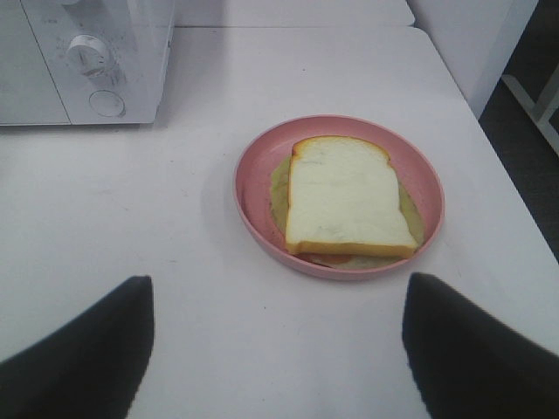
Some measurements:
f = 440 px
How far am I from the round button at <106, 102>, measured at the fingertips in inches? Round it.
17 inches.

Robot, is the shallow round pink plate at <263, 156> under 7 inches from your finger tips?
No.

